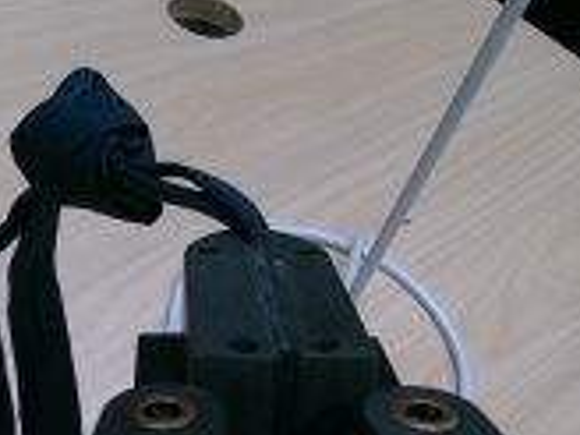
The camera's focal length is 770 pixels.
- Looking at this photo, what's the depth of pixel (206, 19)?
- 51 cm
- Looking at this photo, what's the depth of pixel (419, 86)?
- 52 cm
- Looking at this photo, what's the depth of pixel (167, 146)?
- 40 cm
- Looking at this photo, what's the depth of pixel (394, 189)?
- 43 cm
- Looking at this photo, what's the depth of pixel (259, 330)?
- 9 cm
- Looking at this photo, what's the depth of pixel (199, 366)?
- 9 cm
